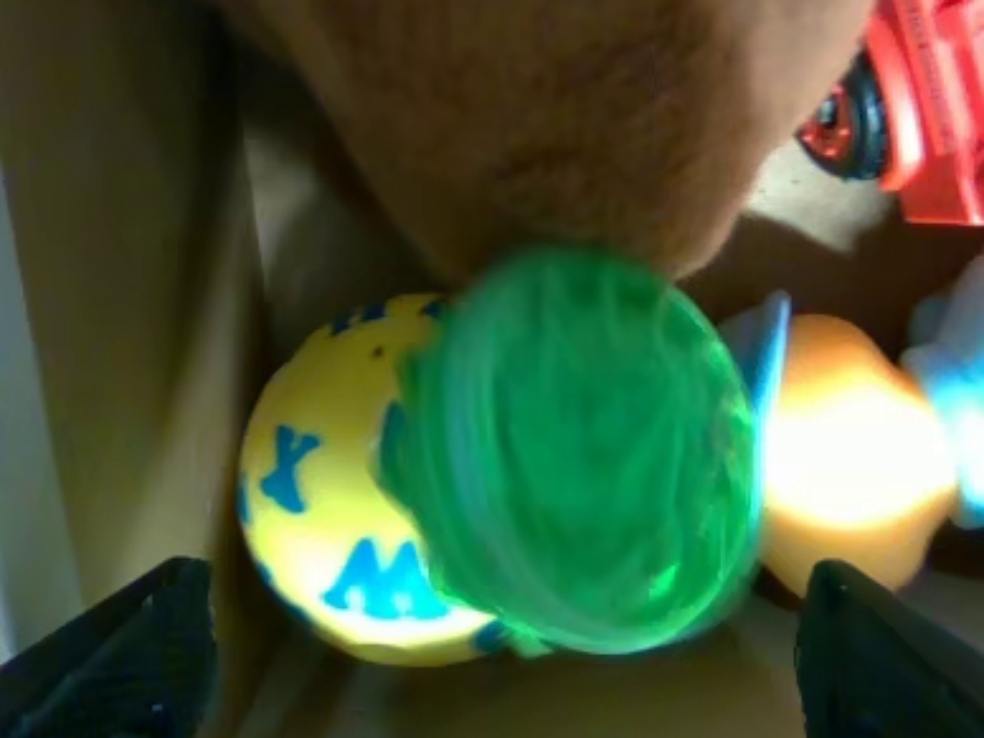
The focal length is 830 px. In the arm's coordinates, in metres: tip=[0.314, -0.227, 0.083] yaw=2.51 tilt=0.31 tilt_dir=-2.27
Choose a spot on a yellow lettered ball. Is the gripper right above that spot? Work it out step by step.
Yellow lettered ball: pixel (320, 569)
Where the gripper would land: (479, 408)
Error right in the image: about -0.025 m
Error up in the image: about -0.011 m
Image right, in the arm's axes = (cos(yaw), sin(yaw)) = (cos(2.51), sin(2.51)) = (-0.807, 0.590)
Image up, in the arm's axes = (-sin(yaw), cos(yaw)) = (-0.590, -0.807)
Move = error right * image right + error up * image up = -0.025 * (-0.807, 0.590) + (-0.011) * (-0.590, -0.807) = (0.027, -0.006) m
Target = tip + move = (0.314, -0.227) + (0.027, -0.006) = (0.341, -0.233) m
Distance to move = sqrt(0.027^2 + (-0.006)^2) = 0.028 m
Lined up (within 0.02 m)? 0.028 >= 0.02, so no
